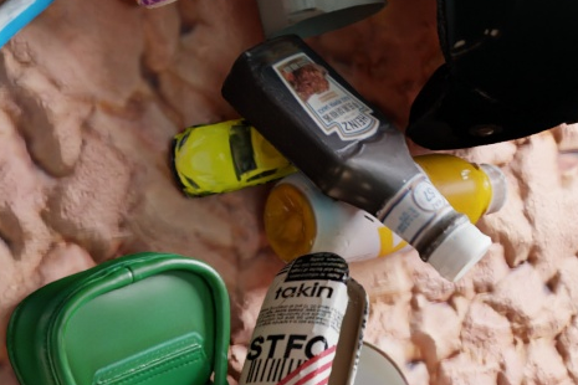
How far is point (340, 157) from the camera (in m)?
0.706
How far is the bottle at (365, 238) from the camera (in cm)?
80.0
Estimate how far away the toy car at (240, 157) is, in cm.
76.5
